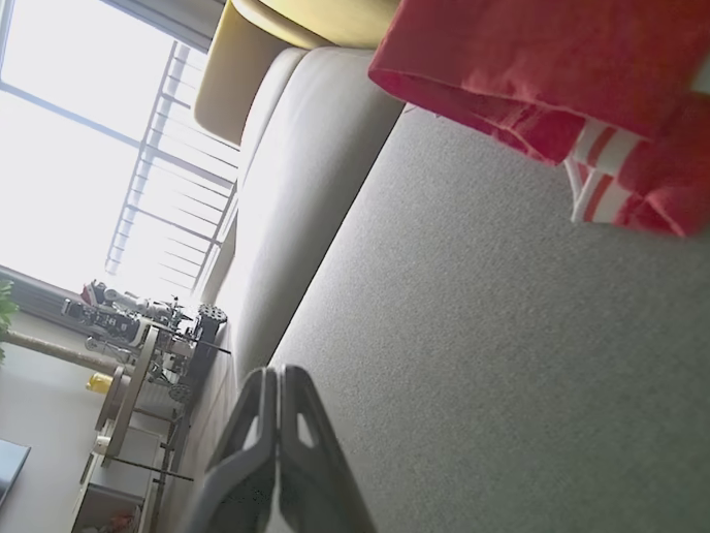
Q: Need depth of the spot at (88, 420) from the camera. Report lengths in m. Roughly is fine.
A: 3.2 meters.
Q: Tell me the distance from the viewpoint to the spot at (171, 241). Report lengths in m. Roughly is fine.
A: 4.3 meters.
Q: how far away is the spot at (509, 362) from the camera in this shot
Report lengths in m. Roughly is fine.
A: 0.2 meters.
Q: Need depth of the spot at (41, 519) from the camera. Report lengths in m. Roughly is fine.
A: 2.5 meters.
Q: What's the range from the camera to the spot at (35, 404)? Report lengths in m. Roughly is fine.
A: 3.1 meters.
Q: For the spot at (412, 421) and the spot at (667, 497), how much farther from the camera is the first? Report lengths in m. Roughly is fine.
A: 0.1 meters.
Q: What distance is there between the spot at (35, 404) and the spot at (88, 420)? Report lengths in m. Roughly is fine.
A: 0.4 meters.
